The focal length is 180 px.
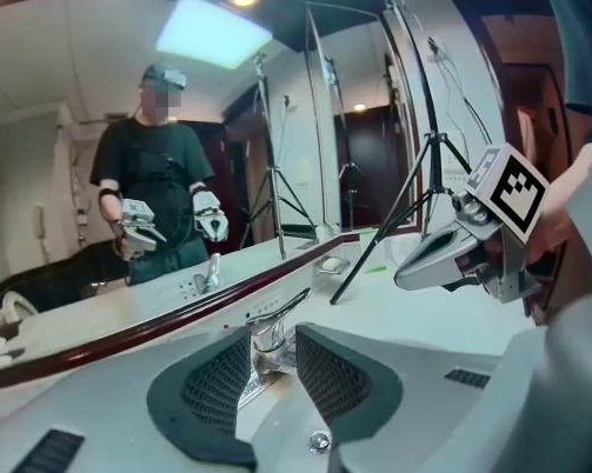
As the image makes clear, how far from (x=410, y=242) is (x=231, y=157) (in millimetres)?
1800

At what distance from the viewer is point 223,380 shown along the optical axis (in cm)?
7.0

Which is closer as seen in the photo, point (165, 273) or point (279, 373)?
point (279, 373)

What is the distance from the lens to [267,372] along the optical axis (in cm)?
24.6

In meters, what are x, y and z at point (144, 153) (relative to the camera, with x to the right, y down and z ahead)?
(-0.639, -0.364, 0.555)

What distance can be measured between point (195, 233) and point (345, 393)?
90.7 centimetres

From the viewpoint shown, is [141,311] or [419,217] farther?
[419,217]

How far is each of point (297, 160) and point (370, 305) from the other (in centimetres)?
89.5

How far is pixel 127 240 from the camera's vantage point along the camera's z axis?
1.137ft

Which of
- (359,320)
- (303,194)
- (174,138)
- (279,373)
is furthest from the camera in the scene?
(303,194)

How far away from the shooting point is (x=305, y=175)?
102.5 cm

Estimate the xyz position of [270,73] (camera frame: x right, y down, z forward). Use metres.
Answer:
(-0.156, -1.210, 1.027)

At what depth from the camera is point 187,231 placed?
0.75m

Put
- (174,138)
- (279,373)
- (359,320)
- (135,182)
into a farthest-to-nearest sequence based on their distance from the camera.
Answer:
(174,138)
(135,182)
(359,320)
(279,373)

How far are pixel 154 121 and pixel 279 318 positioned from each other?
0.94 m

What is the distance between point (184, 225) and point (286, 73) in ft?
3.86

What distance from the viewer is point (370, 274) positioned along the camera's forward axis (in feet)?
1.96

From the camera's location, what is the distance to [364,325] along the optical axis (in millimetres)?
365

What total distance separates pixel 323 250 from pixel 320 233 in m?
0.37

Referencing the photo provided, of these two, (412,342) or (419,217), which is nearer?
(412,342)

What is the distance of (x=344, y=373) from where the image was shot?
69 mm

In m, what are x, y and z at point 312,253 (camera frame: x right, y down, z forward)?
(0.047, 0.049, 0.504)

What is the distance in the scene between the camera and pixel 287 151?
3.445 feet
